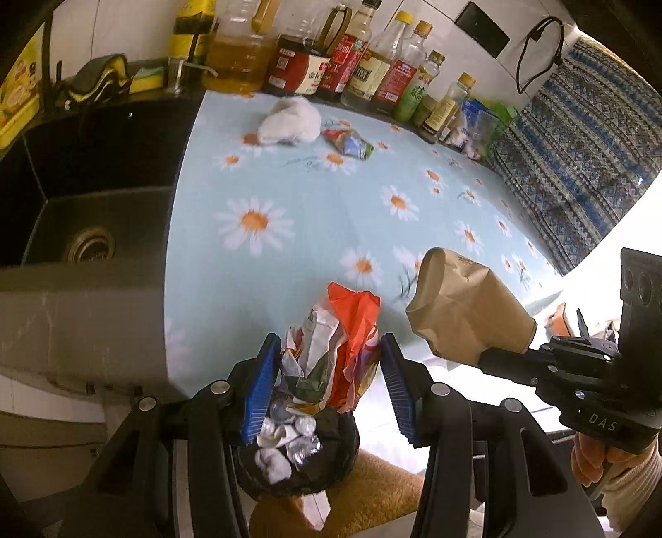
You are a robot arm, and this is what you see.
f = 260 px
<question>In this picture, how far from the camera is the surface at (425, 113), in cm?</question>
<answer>49.7</answer>
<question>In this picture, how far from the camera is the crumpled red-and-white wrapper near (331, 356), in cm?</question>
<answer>10.2</answer>
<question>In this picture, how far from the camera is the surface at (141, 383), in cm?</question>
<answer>11.6</answer>
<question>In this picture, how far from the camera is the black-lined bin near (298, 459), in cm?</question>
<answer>44.1</answer>
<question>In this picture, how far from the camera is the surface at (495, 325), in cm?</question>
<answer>12.8</answer>
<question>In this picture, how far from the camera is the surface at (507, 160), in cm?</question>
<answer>64.7</answer>
